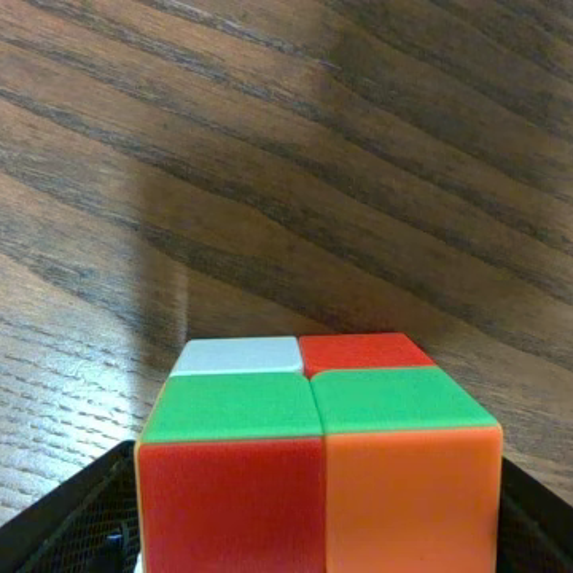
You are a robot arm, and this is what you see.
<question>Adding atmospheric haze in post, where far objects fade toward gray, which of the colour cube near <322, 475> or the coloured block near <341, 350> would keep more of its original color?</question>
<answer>the colour cube</answer>
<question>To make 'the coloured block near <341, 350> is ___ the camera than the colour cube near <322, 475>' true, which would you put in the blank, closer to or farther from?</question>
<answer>farther from</answer>
